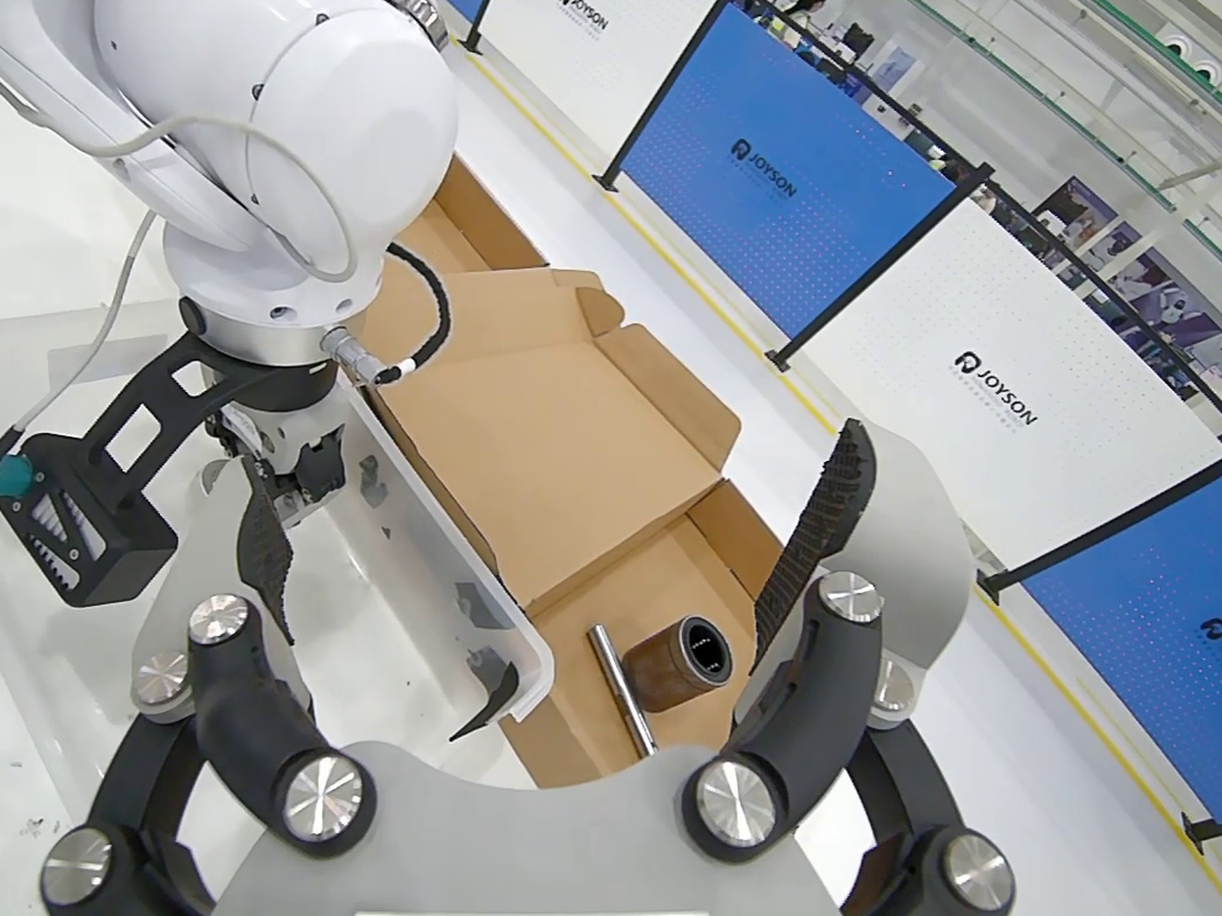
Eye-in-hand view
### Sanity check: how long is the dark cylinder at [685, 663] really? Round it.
3 inches

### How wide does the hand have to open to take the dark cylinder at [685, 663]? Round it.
2 inches

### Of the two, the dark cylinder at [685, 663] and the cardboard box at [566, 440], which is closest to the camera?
the dark cylinder

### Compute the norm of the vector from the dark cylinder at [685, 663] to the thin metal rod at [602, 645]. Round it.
3 inches

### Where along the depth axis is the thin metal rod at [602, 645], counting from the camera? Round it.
17 inches

